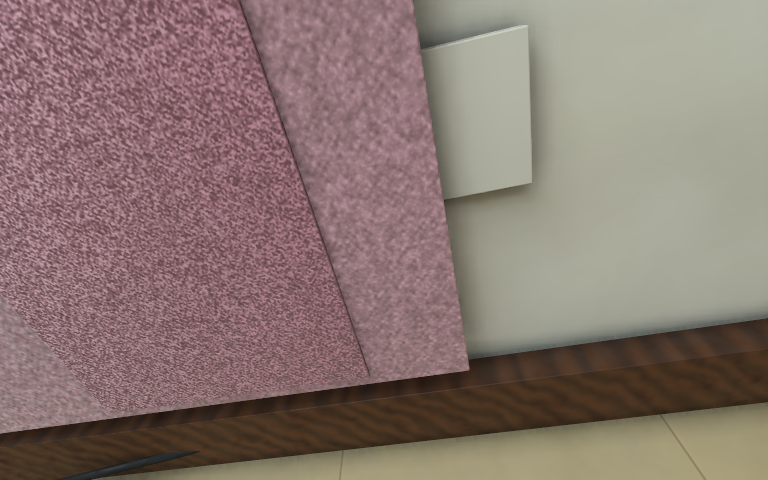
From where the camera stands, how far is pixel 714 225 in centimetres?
51.2

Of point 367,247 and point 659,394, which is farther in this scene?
point 659,394

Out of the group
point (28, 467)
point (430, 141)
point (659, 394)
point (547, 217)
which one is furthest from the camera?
point (28, 467)

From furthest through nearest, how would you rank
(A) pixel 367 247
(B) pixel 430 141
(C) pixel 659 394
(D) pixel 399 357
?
(C) pixel 659 394, (D) pixel 399 357, (A) pixel 367 247, (B) pixel 430 141

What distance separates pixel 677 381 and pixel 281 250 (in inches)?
24.87

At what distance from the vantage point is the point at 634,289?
22.37 inches

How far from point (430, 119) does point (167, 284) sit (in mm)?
390

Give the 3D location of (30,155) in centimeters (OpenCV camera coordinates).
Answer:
(-38.1, -9.1, 40.1)

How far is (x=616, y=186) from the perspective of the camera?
0.49m

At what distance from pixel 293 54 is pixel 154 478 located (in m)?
0.82

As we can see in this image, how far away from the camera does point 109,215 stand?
43.6 cm

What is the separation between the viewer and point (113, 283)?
1.594 ft

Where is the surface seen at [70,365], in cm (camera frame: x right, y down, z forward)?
(-47.6, 19.1, 56.6)

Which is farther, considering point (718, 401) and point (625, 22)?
point (718, 401)

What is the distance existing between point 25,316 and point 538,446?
799mm

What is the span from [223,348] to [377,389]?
0.848ft

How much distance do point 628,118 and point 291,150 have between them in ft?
1.30

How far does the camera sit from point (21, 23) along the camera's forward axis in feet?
1.11

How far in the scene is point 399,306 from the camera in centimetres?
50.3

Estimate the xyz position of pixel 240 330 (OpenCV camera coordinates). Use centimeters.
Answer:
(-20.2, 12.7, 52.3)

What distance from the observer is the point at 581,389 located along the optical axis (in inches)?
23.39

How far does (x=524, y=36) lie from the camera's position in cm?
37.2

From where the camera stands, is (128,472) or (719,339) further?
(128,472)
